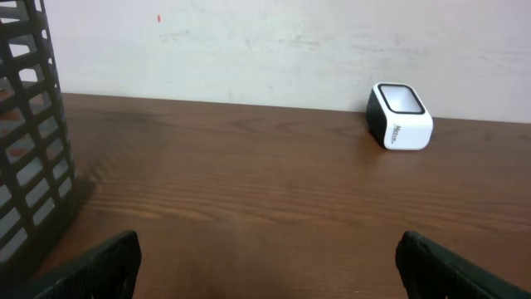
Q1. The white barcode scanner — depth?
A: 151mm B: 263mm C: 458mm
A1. C

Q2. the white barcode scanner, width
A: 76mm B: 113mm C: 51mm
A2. B

